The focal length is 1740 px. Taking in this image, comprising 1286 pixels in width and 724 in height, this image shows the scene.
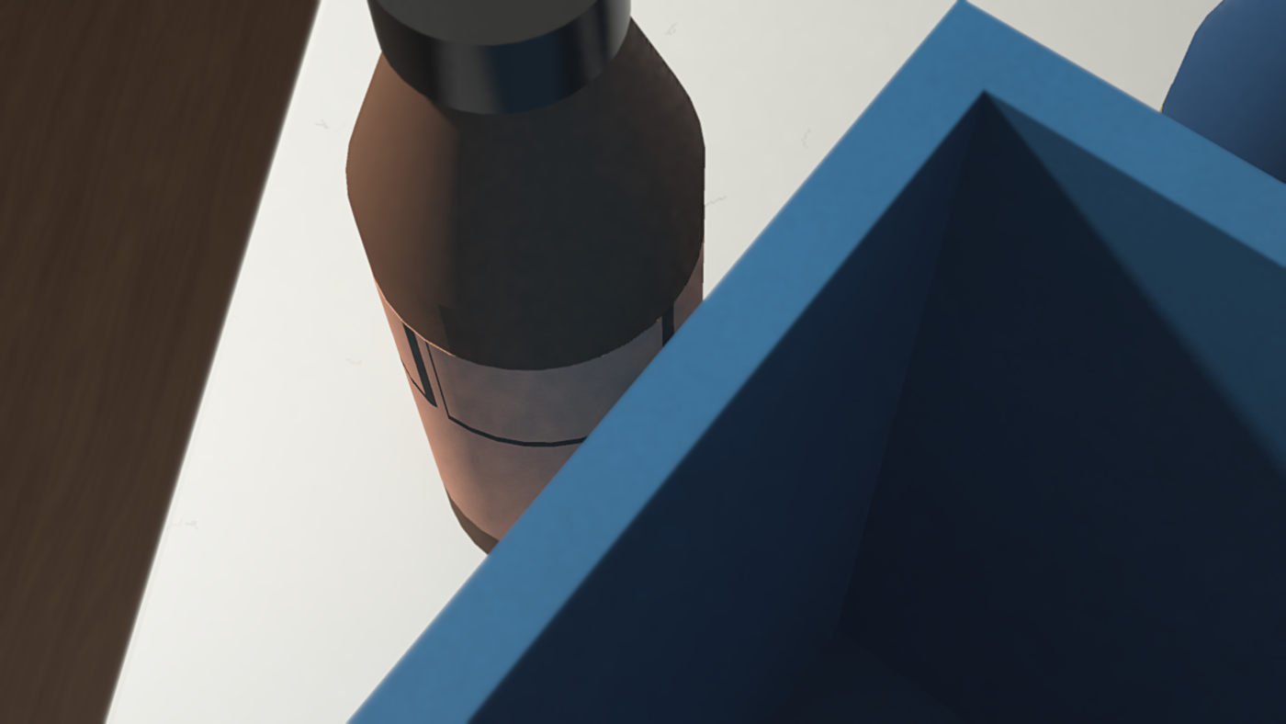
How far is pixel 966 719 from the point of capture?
300mm

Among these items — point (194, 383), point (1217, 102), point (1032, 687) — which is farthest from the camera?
point (194, 383)

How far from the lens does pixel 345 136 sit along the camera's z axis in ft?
1.18

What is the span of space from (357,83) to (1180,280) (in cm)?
23.7

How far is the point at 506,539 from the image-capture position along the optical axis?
140mm

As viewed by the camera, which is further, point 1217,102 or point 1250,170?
point 1217,102

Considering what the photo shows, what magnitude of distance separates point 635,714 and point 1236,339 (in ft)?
0.25

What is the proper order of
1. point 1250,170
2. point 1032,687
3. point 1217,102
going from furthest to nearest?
point 1032,687
point 1217,102
point 1250,170

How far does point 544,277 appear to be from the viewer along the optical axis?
216mm

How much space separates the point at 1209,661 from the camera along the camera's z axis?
21.9 centimetres

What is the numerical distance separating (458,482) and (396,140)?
0.09 m

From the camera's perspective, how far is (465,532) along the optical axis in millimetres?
321

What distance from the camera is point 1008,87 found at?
158mm

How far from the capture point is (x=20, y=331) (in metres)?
1.35

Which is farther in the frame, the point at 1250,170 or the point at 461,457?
the point at 461,457

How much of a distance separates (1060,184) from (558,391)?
0.318 feet

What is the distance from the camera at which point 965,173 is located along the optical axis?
0.17 meters

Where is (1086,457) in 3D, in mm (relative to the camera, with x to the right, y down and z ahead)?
(51, 11, 199)

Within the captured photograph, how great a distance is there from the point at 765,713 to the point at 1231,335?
0.15 metres

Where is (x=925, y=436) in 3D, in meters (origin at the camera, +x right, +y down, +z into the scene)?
(0.036, 0.010, 0.223)

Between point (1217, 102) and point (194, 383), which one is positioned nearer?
point (1217, 102)

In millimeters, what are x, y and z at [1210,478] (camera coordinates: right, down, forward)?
(60, 12, 184)

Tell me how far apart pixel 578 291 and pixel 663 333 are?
0.087 ft
